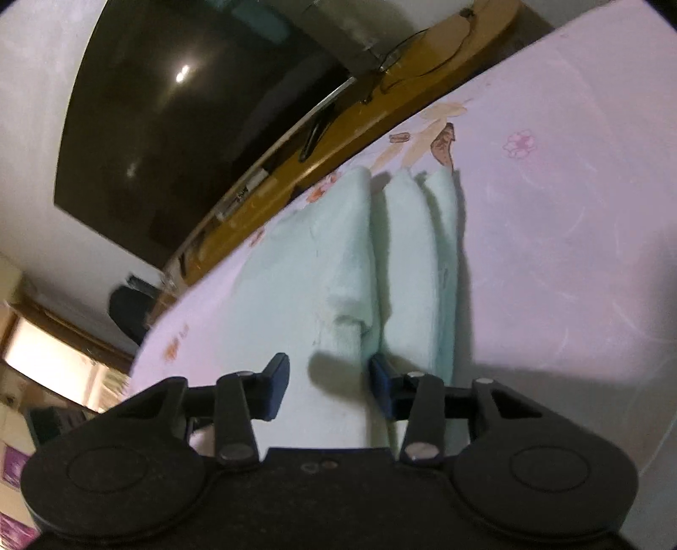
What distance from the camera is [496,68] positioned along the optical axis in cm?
24.2

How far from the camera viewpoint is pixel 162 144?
2.676ft

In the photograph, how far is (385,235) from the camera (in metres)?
0.197

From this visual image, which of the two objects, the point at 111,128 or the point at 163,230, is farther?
the point at 163,230

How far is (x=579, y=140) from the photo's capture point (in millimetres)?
144

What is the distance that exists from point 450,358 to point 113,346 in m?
3.650

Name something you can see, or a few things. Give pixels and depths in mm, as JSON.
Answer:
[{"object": "dark flat television screen", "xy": [190, 126], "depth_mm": 770}, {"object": "garment", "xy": [350, 253], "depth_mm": 183}, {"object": "shelf", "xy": [381, 105], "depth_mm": 602}]

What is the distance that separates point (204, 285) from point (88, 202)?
943 mm

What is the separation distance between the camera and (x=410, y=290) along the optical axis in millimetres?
162

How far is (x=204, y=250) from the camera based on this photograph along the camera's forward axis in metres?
1.146

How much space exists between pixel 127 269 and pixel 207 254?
1215mm

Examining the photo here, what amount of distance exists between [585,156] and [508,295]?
110mm

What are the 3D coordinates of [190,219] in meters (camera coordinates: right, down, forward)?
(-0.516, -0.256, 1.085)

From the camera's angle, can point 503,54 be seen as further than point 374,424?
Yes

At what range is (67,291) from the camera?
7.147 ft

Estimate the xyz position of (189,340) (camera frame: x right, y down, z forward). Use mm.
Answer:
(-234, 88, 491)

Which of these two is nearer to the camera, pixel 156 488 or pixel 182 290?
pixel 156 488

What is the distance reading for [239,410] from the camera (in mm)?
74
